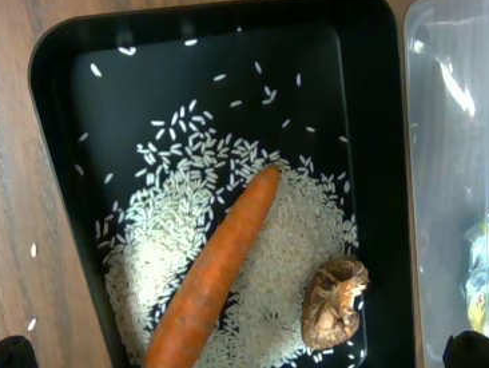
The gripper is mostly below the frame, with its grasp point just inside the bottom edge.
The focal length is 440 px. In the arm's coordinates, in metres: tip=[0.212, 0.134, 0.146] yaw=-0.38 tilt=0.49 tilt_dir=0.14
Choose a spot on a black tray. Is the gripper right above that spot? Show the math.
Black tray: pixel (321, 35)
Going straight down, the gripper lands at: (118, 209)
Gap right in the picture ≈ 0.122 m
Gap up in the picture ≈ 0.096 m
Picture right, in the arm's axes = (cos(yaw), sin(yaw)) = (cos(-0.38), sin(-0.38)) = (0.929, -0.371)
Picture up, in the arm's axes = (-sin(yaw), cos(yaw)) = (0.371, 0.929)
Move = gap right * picture right + gap up * picture up = 0.122 * (0.929, -0.371) + 0.096 * (0.371, 0.929) = (0.149, 0.044) m
Target = tip + move = (0.212, 0.134) + (0.149, 0.044) = (0.361, 0.178) m
Length of the move = sqrt(0.149^2 + 0.044^2) = 0.155 m
Lined up (within 0.02 m)? 0.155 >= 0.02, so no
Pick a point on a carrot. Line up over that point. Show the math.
Carrot: pixel (187, 323)
Going straight down, the gripper lands at: (118, 209)
Gap right in the picture ≈ 0.029 m
Gap up in the picture ≈ -0.060 m
Picture right, in the arm's axes = (cos(yaw), sin(yaw)) = (cos(-0.38), sin(-0.38)) = (0.929, -0.371)
Picture up, in the arm's axes = (-sin(yaw), cos(yaw)) = (0.371, 0.929)
Move = gap right * picture right + gap up * picture up = 0.029 * (0.929, -0.371) + (-0.060) * (0.371, 0.929) = (0.005, -0.066) m
Target = tip + move = (0.212, 0.134) + (0.005, -0.066) = (0.217, 0.068) m
Length of the move = sqrt(0.005^2 + (-0.066)^2) = 0.066 m
Lined up before the move (within 0.02 m)? 0.066 >= 0.02, so no
